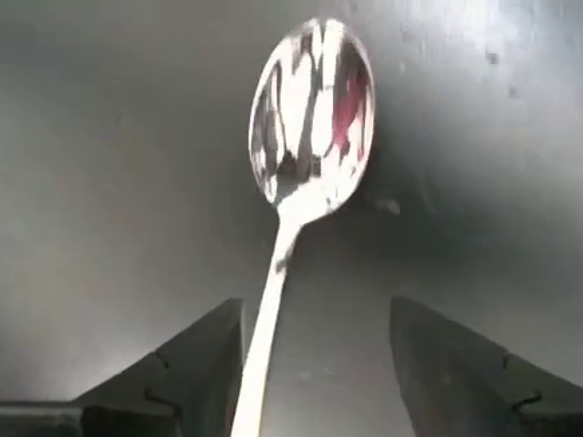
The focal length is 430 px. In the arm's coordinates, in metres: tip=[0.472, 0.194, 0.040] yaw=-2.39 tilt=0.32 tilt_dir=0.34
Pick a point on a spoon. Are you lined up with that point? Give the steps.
Spoon: at (314, 98)
Spot straight below the gripper: (337, 279)
Gap right in the picture ≈ -0.005 m
Gap up in the picture ≈ 0.054 m
Picture right, in the arm's axes = (cos(yaw), sin(yaw)) = (cos(-2.39), sin(-2.39)) = (-0.731, -0.683)
Picture up, in the arm's axes = (-sin(yaw), cos(yaw)) = (0.683, -0.731)
Move = gap right × picture right + gap up × picture up = -0.005 × (-0.731, -0.683) + 0.054 × (0.683, -0.731) = (0.041, -0.036) m
Target = tip + move = (0.472, 0.194) + (0.041, -0.036) = (0.513, 0.158) m
Distance to move = √(0.041² + (-0.036)²) = 0.055 m
Lined up (within 0.02 m)? 0.055 ≥ 0.02, so no
